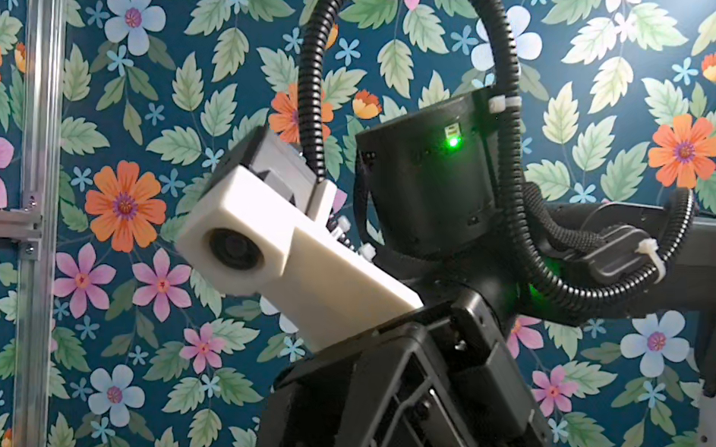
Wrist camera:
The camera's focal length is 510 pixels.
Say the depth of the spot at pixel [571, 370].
71.5 centimetres
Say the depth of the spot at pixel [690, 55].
73.1 centimetres
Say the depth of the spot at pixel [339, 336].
20.7 centimetres
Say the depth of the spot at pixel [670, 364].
71.7 centimetres
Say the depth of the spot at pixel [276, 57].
73.4 centimetres
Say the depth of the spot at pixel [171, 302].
71.9 centimetres
